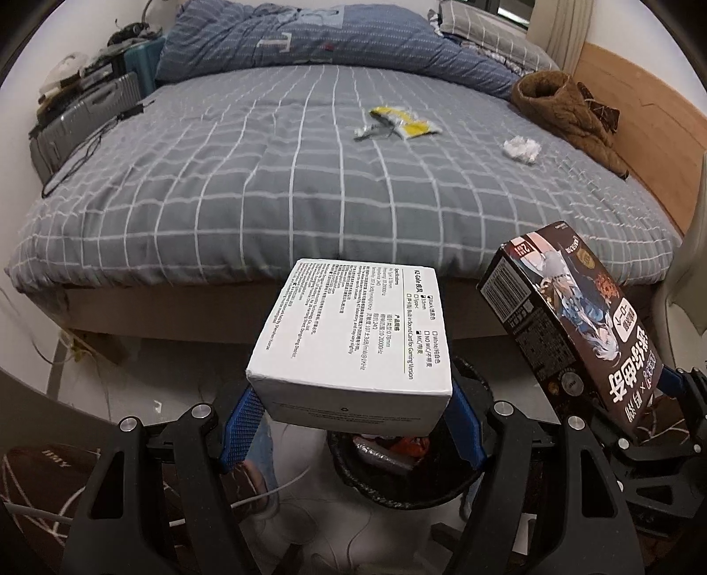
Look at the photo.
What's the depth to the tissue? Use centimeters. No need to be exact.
35 cm
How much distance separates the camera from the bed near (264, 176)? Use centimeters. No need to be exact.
25 cm
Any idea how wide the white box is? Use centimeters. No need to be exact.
7 cm
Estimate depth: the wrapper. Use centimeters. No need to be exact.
35 cm
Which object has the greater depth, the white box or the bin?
the bin
